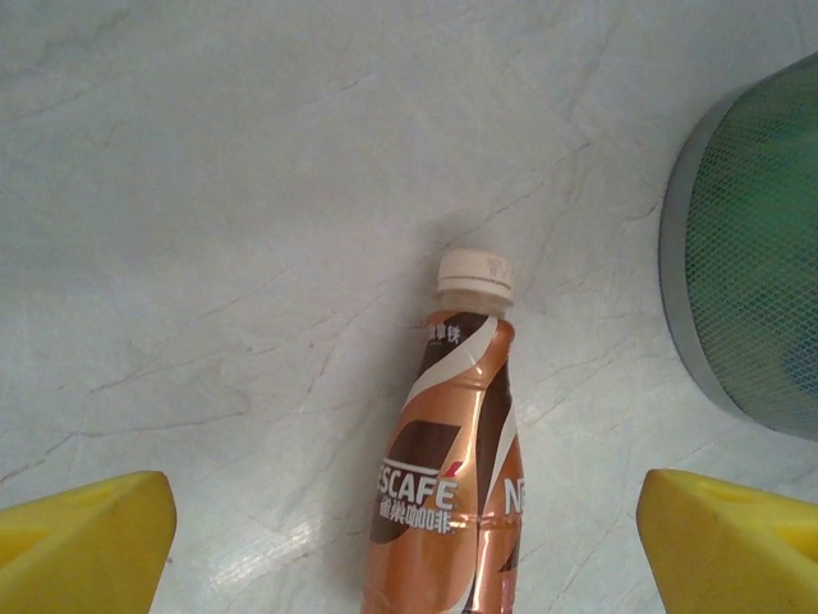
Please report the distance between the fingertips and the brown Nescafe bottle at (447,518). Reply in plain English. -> It measures 9.1cm.
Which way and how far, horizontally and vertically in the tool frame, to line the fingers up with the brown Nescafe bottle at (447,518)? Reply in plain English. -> Move the gripper 1.5cm to the right and 6.9cm down.
